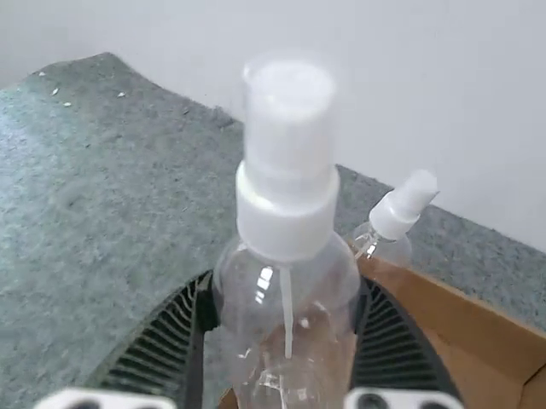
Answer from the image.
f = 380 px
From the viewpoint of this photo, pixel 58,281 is 0.31 m away.
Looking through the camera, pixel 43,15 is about 0.63 m away.
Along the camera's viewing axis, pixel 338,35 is 0.35 m out.
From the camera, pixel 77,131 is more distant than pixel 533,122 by 0.15 m.
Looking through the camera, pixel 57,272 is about 0.32 m away.
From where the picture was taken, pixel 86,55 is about 0.62 m away.
